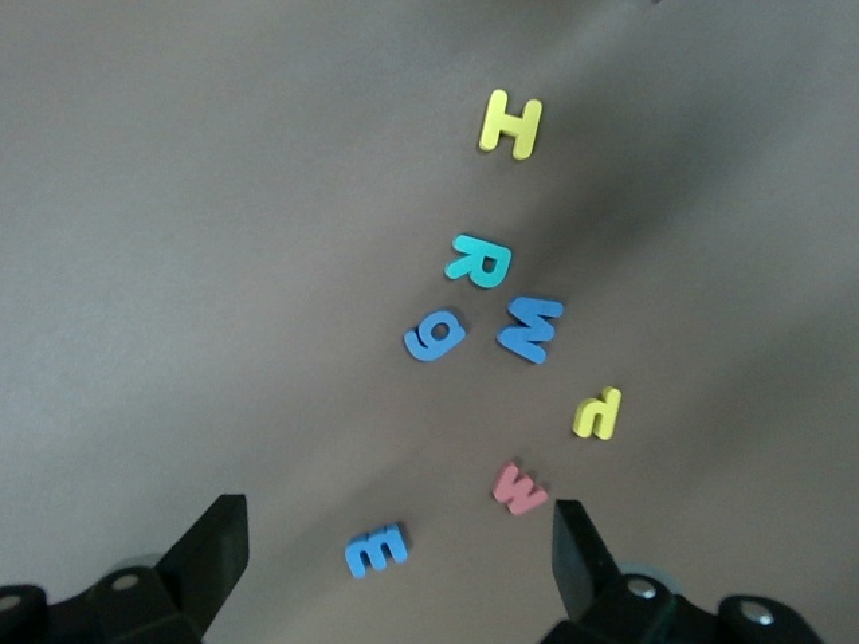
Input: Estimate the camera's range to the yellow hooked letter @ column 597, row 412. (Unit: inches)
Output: ~12.9 in
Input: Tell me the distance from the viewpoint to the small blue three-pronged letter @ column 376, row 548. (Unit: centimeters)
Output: ~32.6 cm
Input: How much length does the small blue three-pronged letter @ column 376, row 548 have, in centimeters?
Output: ~3.9 cm
